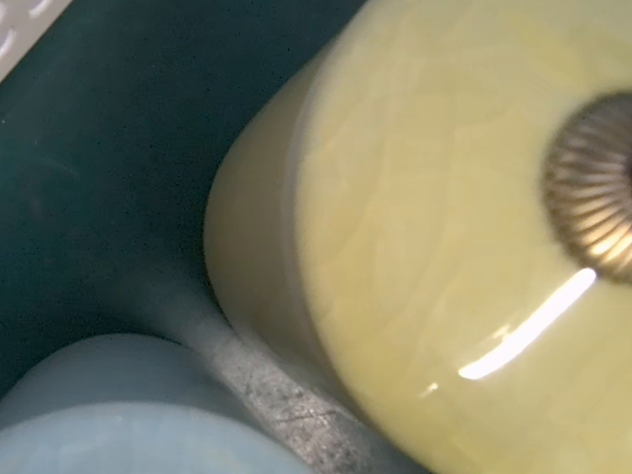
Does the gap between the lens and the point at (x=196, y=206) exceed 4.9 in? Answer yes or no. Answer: Yes
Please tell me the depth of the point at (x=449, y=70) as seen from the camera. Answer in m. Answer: The depth is 0.084 m.
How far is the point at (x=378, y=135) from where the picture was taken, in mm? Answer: Close to 82 mm.
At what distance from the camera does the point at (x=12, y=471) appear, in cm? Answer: Its depth is about 6.1 cm.
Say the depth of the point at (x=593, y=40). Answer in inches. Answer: Estimated at 3.5 in.
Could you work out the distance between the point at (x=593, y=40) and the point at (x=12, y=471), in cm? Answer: ~9.1 cm
